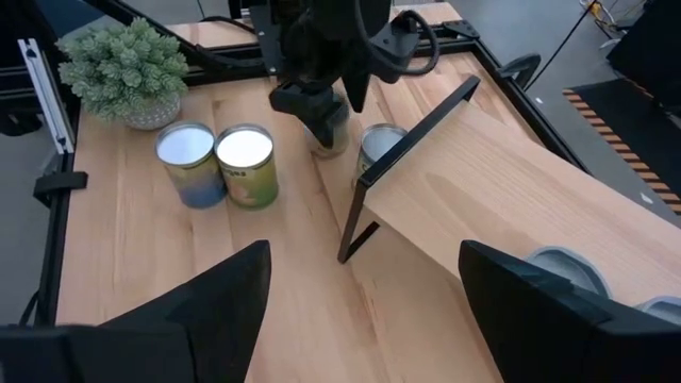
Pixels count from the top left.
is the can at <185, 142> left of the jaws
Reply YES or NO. YES
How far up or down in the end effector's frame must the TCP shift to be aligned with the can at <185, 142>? down by 1.1 inches
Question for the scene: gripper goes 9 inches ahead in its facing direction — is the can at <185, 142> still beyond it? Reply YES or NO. YES
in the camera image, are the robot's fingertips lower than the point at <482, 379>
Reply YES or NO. NO
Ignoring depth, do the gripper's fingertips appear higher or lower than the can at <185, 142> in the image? lower
